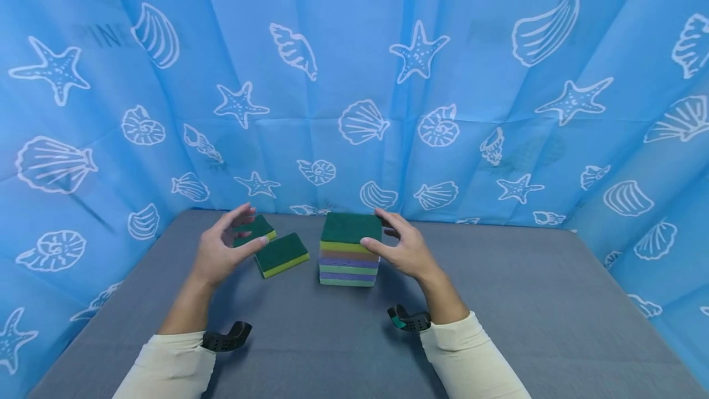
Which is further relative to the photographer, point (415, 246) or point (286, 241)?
point (286, 241)

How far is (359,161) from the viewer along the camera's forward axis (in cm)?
56.7

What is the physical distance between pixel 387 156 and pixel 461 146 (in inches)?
5.64

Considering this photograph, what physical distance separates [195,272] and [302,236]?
0.262 meters

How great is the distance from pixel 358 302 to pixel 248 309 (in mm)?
208

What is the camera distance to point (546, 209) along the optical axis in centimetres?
61.1

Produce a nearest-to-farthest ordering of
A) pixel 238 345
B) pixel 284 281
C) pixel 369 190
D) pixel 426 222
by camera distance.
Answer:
pixel 238 345 < pixel 284 281 < pixel 369 190 < pixel 426 222

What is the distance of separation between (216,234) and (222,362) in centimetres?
23.6

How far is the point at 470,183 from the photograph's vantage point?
1.916ft

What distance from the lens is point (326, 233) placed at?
42.8cm

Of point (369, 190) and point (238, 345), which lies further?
point (369, 190)

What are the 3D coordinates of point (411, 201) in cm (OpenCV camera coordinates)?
(14.7, 0.8, 62.6)

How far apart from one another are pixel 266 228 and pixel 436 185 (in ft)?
1.291

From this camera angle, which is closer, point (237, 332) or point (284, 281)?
point (237, 332)

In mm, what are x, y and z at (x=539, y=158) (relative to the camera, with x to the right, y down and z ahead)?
(378, -89, 525)

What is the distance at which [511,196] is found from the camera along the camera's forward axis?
0.585 m

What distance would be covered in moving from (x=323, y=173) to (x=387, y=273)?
273 mm

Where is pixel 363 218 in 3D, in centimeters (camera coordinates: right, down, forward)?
(2.3, 3.8, 45.7)

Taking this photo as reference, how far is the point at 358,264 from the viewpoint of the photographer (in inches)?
18.47

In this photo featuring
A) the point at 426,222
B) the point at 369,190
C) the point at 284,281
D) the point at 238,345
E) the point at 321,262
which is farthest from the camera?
the point at 426,222

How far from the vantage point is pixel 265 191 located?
641mm

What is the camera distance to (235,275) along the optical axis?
1.762ft

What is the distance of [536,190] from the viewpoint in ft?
1.900
